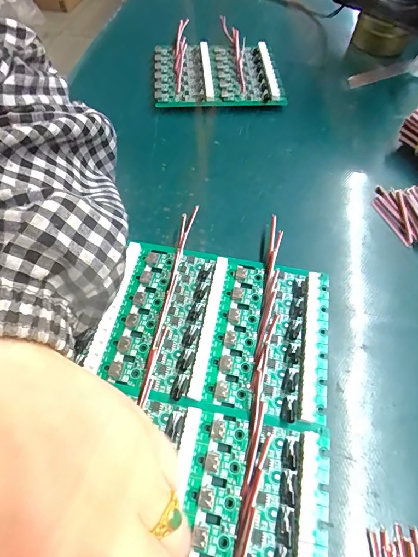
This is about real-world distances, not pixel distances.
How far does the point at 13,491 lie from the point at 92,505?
0.084ft

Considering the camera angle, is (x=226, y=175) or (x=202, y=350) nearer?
(x=202, y=350)

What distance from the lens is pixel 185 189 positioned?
291mm

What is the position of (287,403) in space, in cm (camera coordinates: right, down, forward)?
(4.5, 7.1, 20.1)

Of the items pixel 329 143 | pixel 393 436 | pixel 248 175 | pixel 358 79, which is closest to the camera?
pixel 393 436

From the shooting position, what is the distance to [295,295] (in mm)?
236

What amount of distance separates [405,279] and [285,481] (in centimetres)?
15.8

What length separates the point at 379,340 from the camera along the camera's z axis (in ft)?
0.738

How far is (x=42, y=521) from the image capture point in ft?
0.367

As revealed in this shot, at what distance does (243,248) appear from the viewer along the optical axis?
26.5 cm

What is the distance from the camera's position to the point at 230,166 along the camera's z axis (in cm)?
30.4

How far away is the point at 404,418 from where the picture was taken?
201 millimetres

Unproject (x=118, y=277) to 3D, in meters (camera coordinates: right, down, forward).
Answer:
(-0.050, -0.001, 0.198)

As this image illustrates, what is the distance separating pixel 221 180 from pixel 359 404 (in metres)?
0.196

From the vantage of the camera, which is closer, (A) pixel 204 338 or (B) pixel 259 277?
(A) pixel 204 338

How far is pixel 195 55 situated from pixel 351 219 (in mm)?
244

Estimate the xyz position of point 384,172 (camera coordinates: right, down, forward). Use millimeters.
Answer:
(159, -96, 320)

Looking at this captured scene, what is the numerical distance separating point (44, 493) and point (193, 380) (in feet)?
0.332

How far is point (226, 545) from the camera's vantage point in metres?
0.168

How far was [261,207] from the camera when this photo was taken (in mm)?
283

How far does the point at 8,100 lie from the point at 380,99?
35.3 centimetres

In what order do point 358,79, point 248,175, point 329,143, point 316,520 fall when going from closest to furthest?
1. point 316,520
2. point 248,175
3. point 329,143
4. point 358,79

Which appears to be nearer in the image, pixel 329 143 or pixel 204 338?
pixel 204 338
